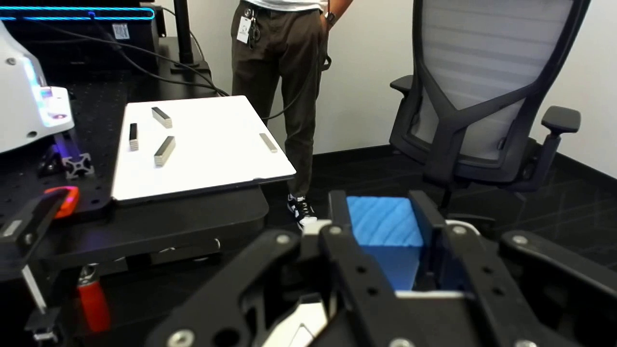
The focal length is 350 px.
> Which object, the person at <277, 53> or the white panel at <212, 149>, has more distance to the camera?
A. the white panel B. the person
B. the person
> Do you think the blue block at <385, 226> or point <328, 155> is closer to the camera?
A. the blue block at <385, 226> B. point <328, 155>
A. the blue block at <385, 226>
> point <218, 159> further from lens than point <584, 71>
A. No B. Yes
A. No
> If I'm looking through this camera, how far away is point <449, 15>?
A. 72.5 centimeters B. 113.2 centimeters
B. 113.2 centimeters
> For point <340, 161> and point <46, 315>, whose distance to the camera is larger?
A. point <46, 315> B. point <340, 161>
B. point <340, 161>
> How far away from the viewer does point <424, 60> sit?
A. 56.9 centimeters B. 126.0 centimeters C. 84.6 centimeters D. 38.2 centimeters
B. 126.0 centimeters
